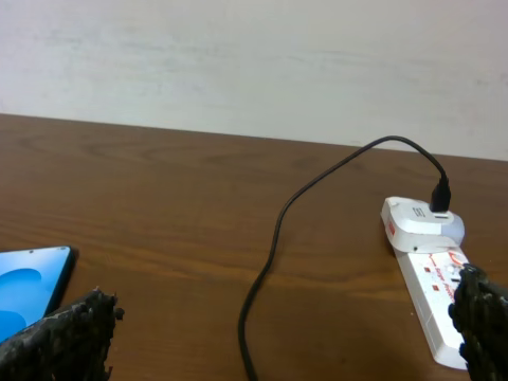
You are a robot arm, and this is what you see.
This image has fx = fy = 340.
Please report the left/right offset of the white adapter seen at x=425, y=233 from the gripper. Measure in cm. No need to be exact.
Just about 14 cm right.

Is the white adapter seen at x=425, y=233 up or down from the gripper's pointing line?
Go down.

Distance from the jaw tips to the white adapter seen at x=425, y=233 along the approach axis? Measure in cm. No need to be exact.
20 cm or so.

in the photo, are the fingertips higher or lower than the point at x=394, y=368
In the photo, the fingertips appear higher than the point at x=394, y=368.

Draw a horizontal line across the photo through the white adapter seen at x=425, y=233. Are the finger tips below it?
Yes.

